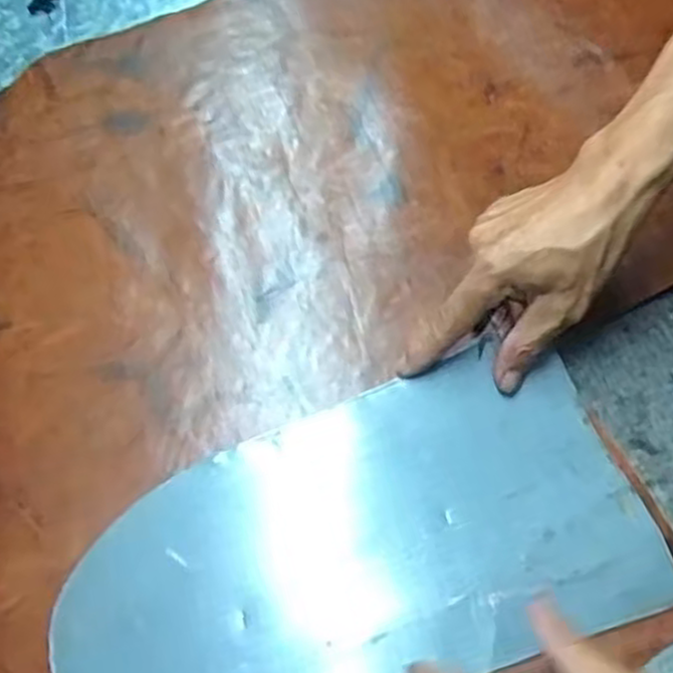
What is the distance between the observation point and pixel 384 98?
0.56 metres

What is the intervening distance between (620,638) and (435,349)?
171 mm

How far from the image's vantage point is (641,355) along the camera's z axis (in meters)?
0.46

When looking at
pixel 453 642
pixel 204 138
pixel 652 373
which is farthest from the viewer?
pixel 204 138

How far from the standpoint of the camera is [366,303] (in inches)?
19.05

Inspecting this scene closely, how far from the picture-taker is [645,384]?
0.45 meters

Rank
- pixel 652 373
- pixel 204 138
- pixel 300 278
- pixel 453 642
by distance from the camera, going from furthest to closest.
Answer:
pixel 204 138 → pixel 300 278 → pixel 652 373 → pixel 453 642

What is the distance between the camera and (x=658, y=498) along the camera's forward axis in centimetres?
41.9

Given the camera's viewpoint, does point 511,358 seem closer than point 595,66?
Yes

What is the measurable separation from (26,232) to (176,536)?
0.24 meters

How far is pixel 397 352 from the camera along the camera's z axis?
469 mm

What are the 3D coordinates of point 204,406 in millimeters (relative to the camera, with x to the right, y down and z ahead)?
(-78, 40, 465)

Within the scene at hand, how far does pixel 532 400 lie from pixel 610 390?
47mm

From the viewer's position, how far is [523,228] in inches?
16.15

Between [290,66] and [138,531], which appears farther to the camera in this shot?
[290,66]

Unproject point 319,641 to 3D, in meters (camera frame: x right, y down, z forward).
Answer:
(-0.008, 0.152, 0.405)

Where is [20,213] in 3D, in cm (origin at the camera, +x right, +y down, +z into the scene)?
(-22.1, -8.7, 53.7)

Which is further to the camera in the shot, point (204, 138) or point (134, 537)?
point (204, 138)

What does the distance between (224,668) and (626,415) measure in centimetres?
25.5

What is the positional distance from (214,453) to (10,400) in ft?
0.43

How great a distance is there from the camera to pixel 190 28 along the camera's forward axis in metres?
0.62

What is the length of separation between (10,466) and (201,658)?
0.16m

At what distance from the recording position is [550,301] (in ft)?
1.35
